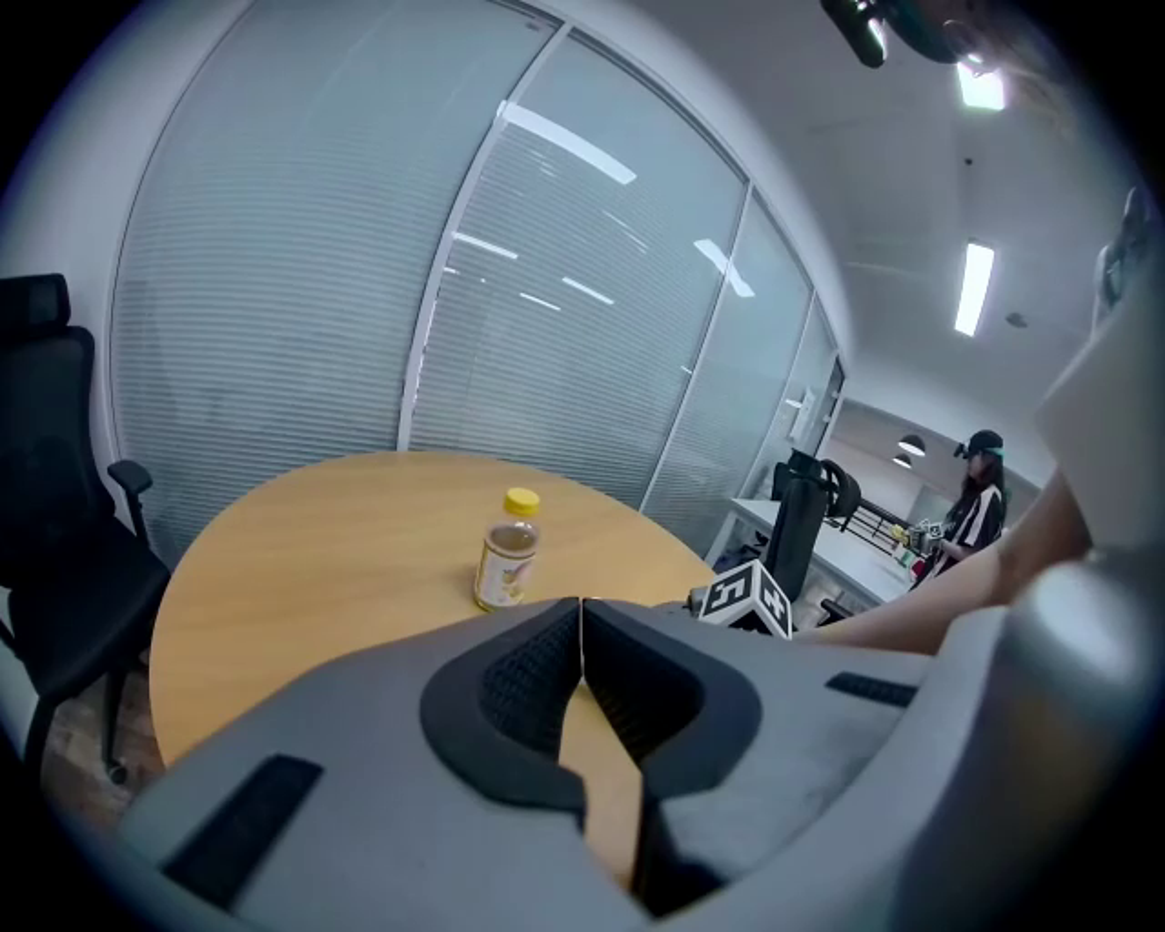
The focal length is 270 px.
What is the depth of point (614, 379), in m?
1.02
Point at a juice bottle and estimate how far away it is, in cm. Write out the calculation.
Position in the image: (512, 539)
Endpoints: (483, 543), (534, 556)
Size in the image = √((534 − 483)² + (556 − 543)²) = 53 px
True size ≈ 6.3 cm
Depth = focal length × true size / size in the image = 270 × 6.3 / 53 = 32.1 cm
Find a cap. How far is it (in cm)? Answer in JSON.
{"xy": [523, 503], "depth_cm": 30.7}
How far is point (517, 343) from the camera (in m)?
0.80
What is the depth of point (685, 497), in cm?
160.5
